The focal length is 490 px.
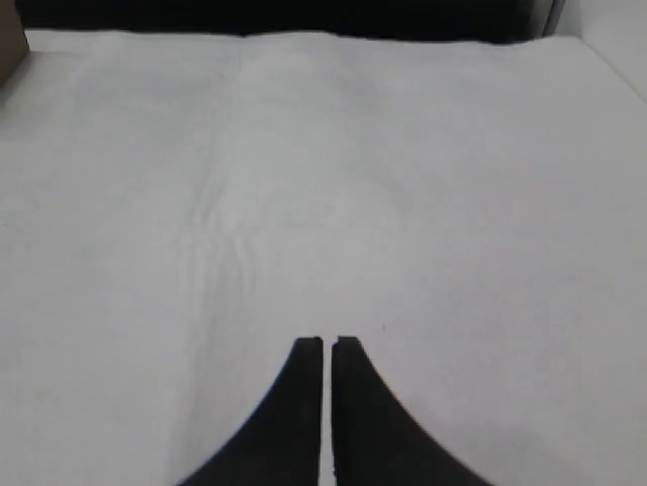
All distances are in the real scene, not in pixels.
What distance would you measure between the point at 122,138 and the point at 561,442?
0.355 meters

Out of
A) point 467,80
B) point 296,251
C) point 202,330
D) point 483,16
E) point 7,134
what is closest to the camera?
point 202,330

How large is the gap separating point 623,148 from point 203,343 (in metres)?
0.344

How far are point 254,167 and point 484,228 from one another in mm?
171

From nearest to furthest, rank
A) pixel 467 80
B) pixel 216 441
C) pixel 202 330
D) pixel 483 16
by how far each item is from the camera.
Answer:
pixel 216 441 → pixel 202 330 → pixel 467 80 → pixel 483 16

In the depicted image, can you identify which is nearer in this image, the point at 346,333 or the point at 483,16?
the point at 346,333

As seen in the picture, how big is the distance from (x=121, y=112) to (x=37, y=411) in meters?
0.261

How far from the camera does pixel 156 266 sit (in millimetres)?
296

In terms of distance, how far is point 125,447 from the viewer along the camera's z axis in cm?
21.9

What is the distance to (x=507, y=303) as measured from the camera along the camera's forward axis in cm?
28.5

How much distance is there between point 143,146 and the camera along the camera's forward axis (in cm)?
38.2

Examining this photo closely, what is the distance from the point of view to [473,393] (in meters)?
0.244

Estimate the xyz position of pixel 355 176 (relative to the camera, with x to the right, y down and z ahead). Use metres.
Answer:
(0.021, -0.032, 0.365)

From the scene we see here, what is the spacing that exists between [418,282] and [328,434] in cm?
19.4

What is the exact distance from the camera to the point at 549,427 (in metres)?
0.233

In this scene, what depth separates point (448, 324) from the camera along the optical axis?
0.273 metres

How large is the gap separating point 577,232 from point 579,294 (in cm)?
5.3

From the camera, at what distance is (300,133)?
15.95 inches

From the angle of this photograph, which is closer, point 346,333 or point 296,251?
point 346,333

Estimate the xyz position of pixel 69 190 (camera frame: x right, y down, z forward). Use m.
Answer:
(-0.178, -0.020, 0.341)

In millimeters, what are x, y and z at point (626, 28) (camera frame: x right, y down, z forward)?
(309, -197, 510)

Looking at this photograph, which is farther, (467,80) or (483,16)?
(483,16)

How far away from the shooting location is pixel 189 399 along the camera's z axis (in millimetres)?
236
